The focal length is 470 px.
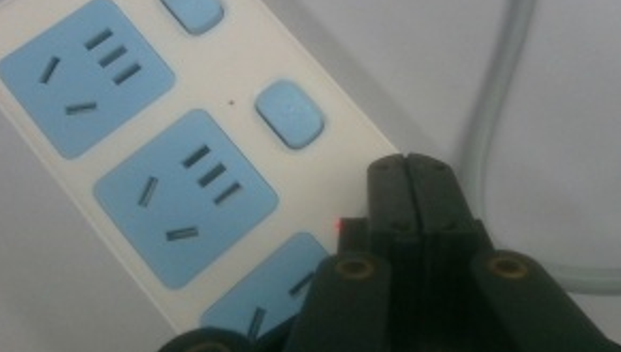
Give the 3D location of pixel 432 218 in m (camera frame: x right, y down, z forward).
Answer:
(0.022, 0.008, 0.082)

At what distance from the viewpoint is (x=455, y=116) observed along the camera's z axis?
15.3 centimetres

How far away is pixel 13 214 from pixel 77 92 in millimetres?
51

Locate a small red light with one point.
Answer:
(338,225)

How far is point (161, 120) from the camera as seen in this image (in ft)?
0.410

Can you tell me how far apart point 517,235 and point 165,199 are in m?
0.107

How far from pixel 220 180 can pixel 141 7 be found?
0.176 ft

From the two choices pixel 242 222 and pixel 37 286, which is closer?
pixel 242 222

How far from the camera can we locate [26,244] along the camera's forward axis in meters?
0.149

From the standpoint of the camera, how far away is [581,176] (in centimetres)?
14.9

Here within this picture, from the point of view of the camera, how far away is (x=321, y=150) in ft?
0.402

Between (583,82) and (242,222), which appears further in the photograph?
(583,82)

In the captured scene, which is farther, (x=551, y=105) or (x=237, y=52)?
(x=551, y=105)

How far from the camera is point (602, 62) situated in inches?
6.15

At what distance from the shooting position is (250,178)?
0.121m

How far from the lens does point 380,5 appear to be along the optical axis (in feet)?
0.530

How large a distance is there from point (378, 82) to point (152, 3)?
73mm

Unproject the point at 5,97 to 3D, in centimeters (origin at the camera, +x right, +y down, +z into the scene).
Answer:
(-7.8, -2.0, 12.8)
